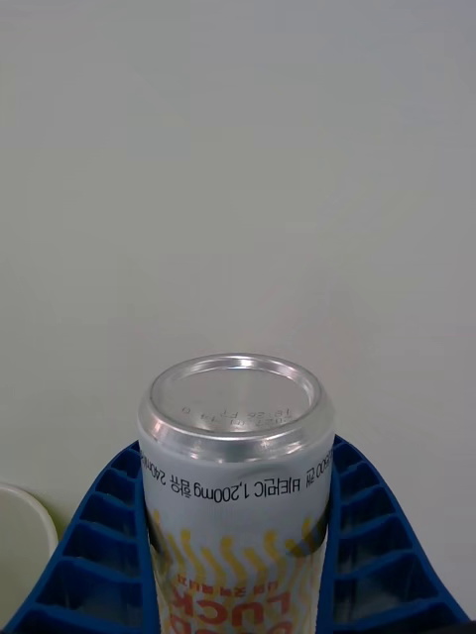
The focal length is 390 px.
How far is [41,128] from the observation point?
0.769 feet

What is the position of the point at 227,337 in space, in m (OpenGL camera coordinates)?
(-0.004, -0.011, -0.235)

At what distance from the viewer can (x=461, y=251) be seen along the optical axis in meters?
0.201

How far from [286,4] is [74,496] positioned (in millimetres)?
361

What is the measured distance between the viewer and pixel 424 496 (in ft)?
0.755

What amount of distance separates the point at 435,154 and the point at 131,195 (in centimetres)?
16.7

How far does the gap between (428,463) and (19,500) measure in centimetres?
30.6

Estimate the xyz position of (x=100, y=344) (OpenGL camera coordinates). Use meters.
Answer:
(-0.087, -0.016, -0.255)

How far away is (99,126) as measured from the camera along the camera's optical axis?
22.7 cm

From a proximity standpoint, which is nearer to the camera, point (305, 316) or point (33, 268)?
point (305, 316)

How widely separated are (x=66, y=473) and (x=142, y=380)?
11.9cm

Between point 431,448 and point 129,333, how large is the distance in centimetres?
19.3

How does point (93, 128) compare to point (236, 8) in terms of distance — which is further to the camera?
point (93, 128)

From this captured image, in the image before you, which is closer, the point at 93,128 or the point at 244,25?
the point at 244,25

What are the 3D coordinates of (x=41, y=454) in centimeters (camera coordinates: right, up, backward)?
(-15.2, -10.6, -30.5)

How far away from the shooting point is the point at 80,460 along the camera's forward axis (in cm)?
29.5

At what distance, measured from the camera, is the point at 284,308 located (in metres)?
0.225

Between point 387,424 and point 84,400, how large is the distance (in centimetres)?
19.9

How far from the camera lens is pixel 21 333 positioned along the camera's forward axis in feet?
0.882

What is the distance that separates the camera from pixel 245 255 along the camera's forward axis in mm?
225

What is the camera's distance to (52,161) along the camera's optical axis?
238mm
